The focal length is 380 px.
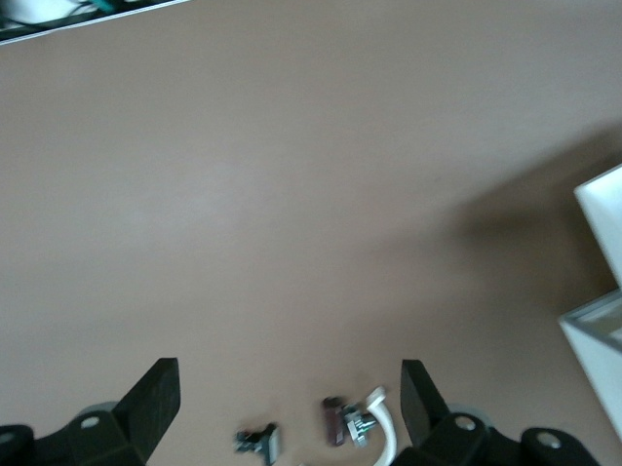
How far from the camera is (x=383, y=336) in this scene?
0.536m

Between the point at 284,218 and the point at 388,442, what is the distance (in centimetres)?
35.7

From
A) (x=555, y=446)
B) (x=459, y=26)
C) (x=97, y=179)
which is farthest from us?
(x=97, y=179)

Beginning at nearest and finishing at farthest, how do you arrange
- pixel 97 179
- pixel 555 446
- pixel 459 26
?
pixel 555 446
pixel 459 26
pixel 97 179

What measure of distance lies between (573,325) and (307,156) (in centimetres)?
41.6

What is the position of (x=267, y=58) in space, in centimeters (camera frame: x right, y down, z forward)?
(-5.7, -23.1, 50.0)

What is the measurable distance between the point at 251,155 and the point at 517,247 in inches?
15.14

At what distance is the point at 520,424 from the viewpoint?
54.0 centimetres

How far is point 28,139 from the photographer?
52.9 centimetres

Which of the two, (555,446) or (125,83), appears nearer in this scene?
(555,446)

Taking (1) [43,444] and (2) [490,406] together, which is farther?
(2) [490,406]

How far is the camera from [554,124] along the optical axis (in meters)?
0.491

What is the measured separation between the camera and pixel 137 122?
518 mm

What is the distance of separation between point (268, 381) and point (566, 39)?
2.007 ft

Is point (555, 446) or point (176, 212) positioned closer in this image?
point (555, 446)

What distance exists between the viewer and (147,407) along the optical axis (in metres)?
0.124

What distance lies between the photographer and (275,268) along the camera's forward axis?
53.3 cm

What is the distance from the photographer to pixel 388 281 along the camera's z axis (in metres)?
0.526

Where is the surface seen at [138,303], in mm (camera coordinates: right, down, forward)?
(-251, 103, 549)

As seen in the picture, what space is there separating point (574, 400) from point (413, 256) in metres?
0.314

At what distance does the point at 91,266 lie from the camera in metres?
0.546

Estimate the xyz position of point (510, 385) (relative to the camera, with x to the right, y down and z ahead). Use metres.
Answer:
(0.287, 0.220, 0.534)

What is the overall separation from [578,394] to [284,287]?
1.471 feet
